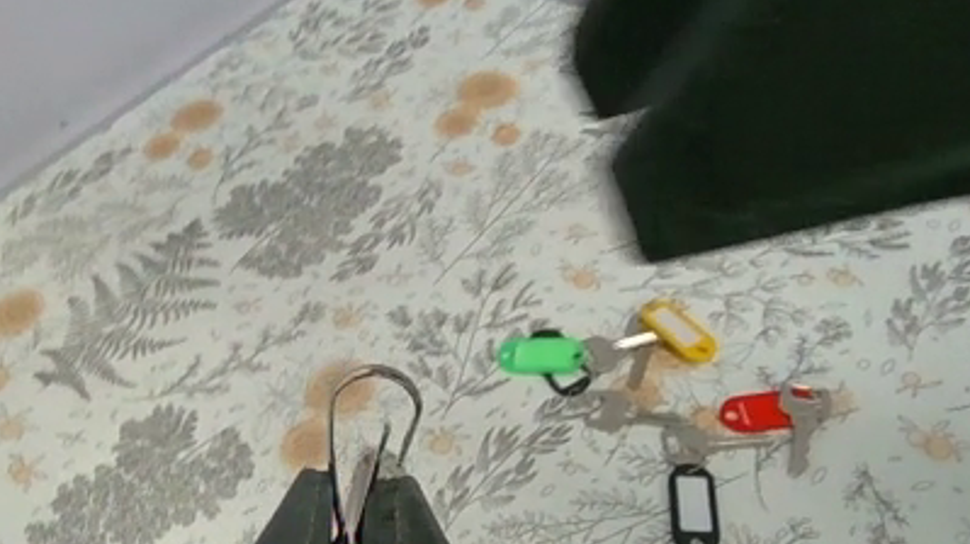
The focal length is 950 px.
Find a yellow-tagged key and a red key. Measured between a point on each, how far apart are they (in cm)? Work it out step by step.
Yellow-tagged key: pixel (664, 316), depth ≈ 52.1 cm
Red key: pixel (757, 414), depth ≈ 47.9 cm
Offset in the image plane ≈ 6.2 cm
Depth offset = 52.1 - 47.9 = 4.2 cm
Distance = √(offset in the image plane² + depth offset²) = √(6.2² + 4.2²) = 7.5 cm
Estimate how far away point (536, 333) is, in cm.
53.6
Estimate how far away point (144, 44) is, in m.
0.764
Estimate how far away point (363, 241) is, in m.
0.606
